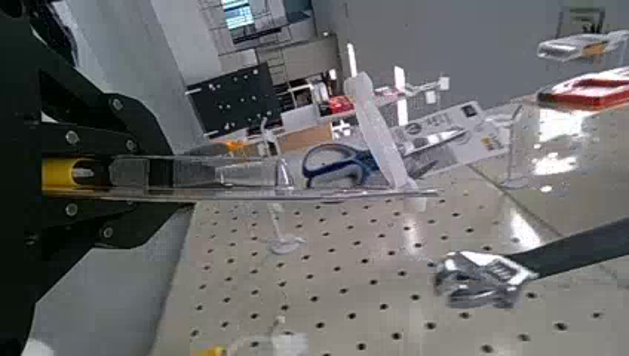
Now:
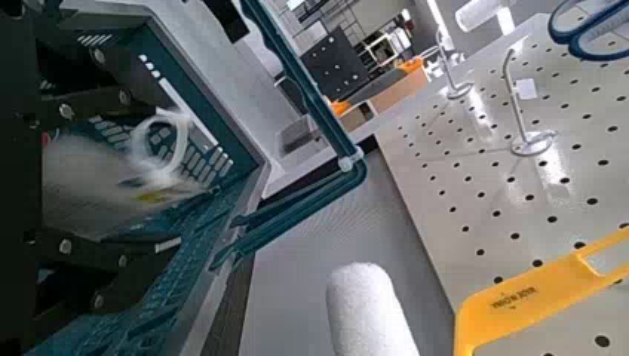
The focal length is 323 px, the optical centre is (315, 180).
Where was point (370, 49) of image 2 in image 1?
[292, 92]
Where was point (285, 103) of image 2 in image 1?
[191, 115]
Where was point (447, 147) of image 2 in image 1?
[237, 226]
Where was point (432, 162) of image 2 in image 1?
[219, 236]
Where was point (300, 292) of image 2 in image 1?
[45, 339]
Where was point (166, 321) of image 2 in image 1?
out of view
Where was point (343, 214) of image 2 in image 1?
[136, 261]
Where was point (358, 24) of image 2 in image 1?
[284, 67]
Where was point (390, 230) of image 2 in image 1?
[161, 290]
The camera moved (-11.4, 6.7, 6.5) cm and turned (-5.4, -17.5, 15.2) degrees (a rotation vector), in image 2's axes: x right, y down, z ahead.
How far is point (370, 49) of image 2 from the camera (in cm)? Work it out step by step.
Match in image 1: (292, 92)
Lens distortion: small
Without the rotation = (292, 92) rotated by (5.4, 17.5, -15.2) degrees = (364, 53)
Parallax in x = 364 - 370 = -6 px, too small to triangulate
Estimated depth: about 584.0 cm
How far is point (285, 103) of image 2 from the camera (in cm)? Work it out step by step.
Match in image 1: (191, 115)
Lens distortion: small
Without the rotation = (191, 115) rotated by (5.4, 17.5, -15.2) degrees = (277, 109)
Parallax in x = 277 - 285 = -8 px, too small to triangulate
Estimated depth: about 446.9 cm
